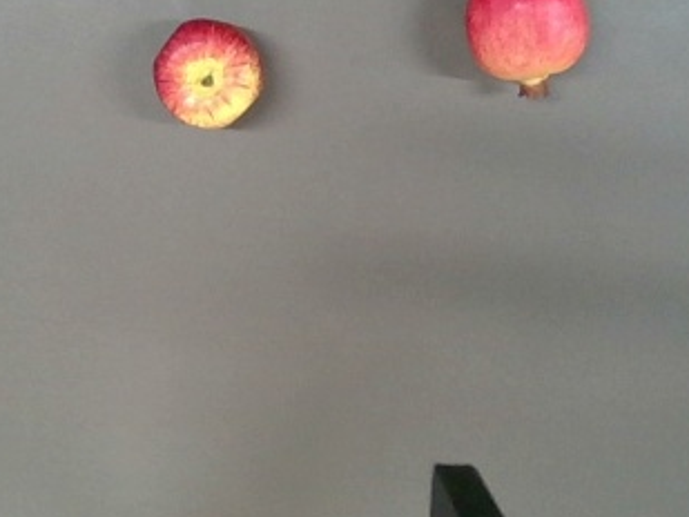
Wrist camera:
Input: Imagine wiping the image blank with a sideways stroke beginning at the right border. Does the apple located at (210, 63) vanish ahead of the centre point?
Output: no
Input: Suppose the apple moved straight down the image without any sideways drift. Would it end up in the right half of the frame?
Output: no
